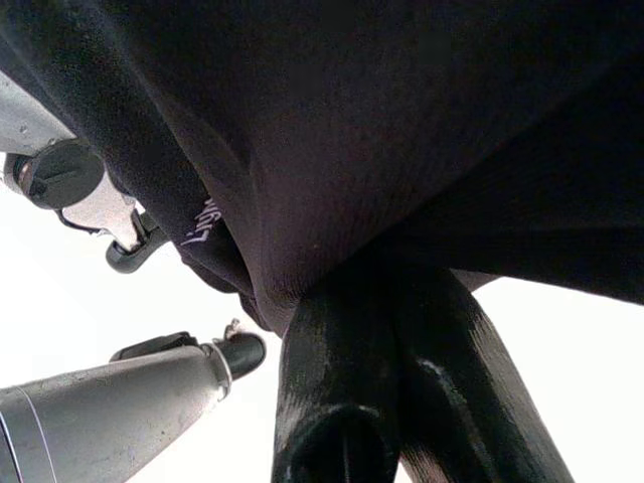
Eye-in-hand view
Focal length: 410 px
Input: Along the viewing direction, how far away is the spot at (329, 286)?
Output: The spot at (329, 286) sits about 6.6 centimeters away.
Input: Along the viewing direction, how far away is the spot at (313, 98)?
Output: The spot at (313, 98) sits about 6.1 centimeters away.
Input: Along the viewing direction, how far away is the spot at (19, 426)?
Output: The spot at (19, 426) sits about 19.4 centimeters away.
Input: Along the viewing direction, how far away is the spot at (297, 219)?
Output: The spot at (297, 219) sits about 6.8 centimeters away.
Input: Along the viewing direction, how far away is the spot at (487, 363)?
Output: The spot at (487, 363) sits about 5.8 centimeters away.
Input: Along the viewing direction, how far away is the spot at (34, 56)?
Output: The spot at (34, 56) sits about 10.0 centimeters away.
